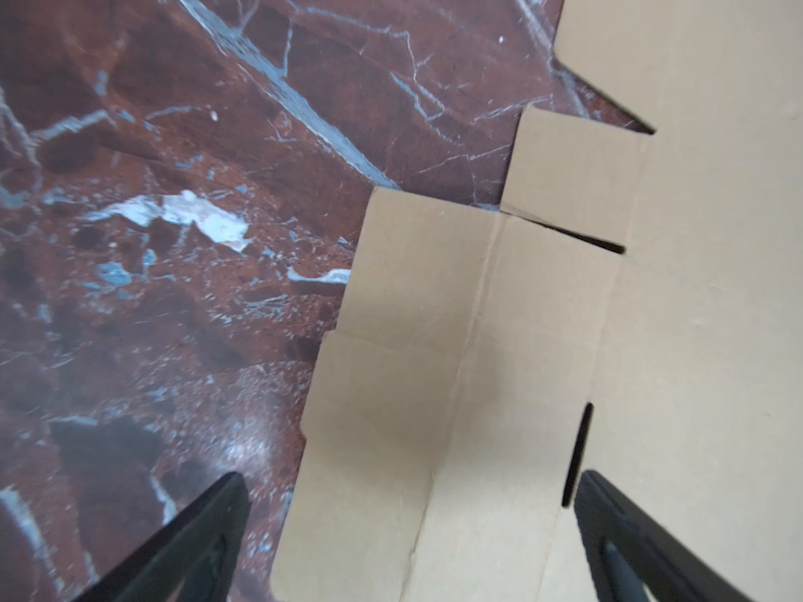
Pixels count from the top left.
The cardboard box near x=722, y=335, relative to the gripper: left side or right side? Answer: right
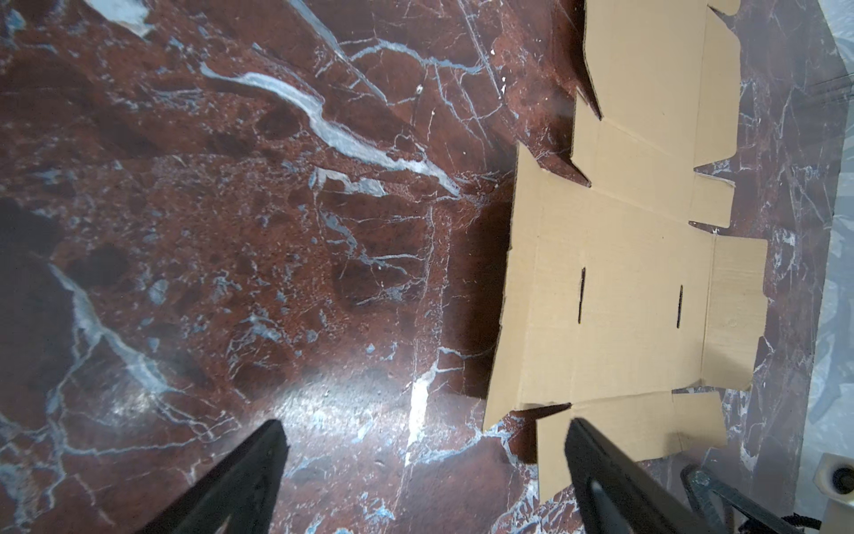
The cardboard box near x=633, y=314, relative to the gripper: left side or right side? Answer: right
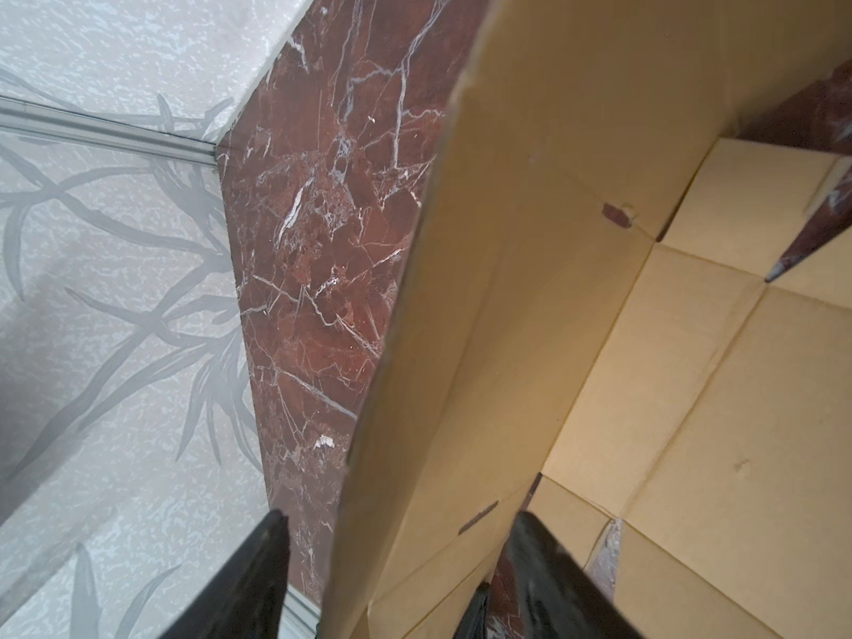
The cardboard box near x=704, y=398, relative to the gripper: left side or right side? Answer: right
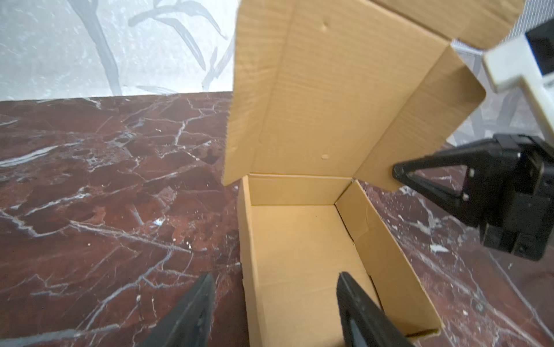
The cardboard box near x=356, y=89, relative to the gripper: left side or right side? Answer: right
